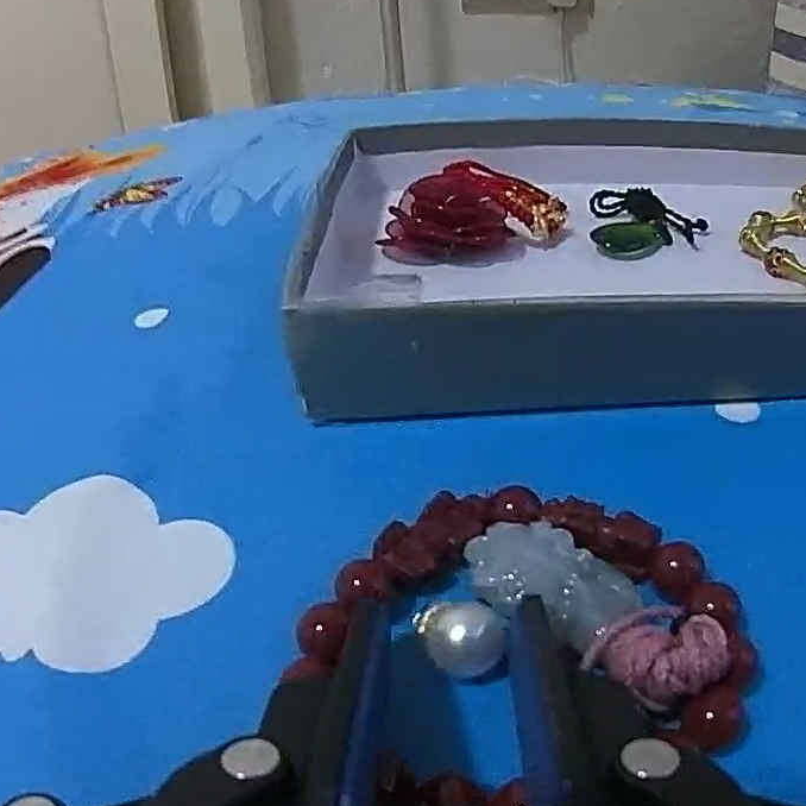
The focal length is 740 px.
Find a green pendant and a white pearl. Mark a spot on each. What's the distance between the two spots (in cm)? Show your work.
Green pendant: at (630, 230), depth ≈ 25.4 cm
White pearl: at (466, 637), depth ≈ 12.5 cm
Difference in the image plane ≈ 12.8 cm
Depth difference = 25.4 - 12.5 = 12.9 cm
Total distance = sqrt(difference in the image plane^2 + depth difference^2) = sqrt(12.8^2 + 12.9^2) = 18.2 cm
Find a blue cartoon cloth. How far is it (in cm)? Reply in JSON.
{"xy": [96, 397], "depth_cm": 20.3}
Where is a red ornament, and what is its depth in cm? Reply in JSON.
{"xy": [466, 219], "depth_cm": 24.2}
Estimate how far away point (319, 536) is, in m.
0.157
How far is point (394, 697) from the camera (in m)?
0.125
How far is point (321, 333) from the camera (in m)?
0.168
